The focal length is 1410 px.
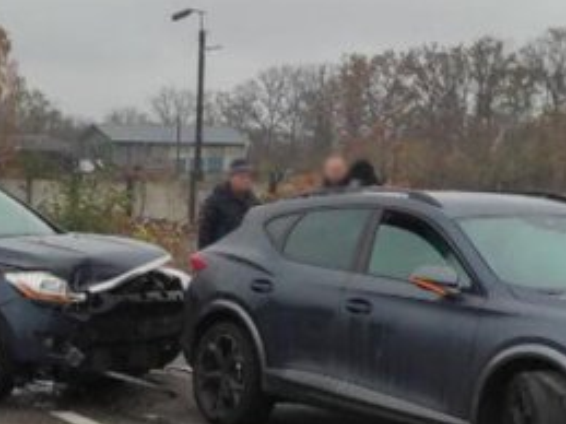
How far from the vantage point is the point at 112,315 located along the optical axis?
9.29 metres

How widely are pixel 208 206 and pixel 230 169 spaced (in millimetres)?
452

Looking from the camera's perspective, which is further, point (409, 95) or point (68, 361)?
point (409, 95)

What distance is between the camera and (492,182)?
39071mm

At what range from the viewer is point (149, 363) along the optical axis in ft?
31.9

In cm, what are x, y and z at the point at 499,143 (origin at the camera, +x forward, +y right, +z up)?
(4393, 674, 214)

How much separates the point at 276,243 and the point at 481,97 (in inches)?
1966

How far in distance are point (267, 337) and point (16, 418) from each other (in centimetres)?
178

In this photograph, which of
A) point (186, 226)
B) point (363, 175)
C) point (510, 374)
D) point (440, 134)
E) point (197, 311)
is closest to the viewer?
point (510, 374)

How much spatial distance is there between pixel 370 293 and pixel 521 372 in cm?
117

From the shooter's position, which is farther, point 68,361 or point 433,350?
point 68,361

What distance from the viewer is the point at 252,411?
851 centimetres

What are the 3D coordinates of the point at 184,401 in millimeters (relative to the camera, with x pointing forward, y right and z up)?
(9753, -683, -1312)

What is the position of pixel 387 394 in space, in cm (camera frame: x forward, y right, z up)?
(752, 56, -97)

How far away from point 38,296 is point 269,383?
1700 mm

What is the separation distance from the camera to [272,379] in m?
8.29

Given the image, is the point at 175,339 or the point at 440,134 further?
the point at 440,134

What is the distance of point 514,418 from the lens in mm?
6841

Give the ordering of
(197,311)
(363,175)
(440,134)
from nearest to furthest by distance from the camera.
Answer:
(197,311) → (363,175) → (440,134)

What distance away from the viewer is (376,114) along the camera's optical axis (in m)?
49.4

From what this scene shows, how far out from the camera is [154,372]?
1099cm

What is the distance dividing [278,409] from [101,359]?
1240 mm

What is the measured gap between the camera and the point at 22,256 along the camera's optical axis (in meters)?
9.18
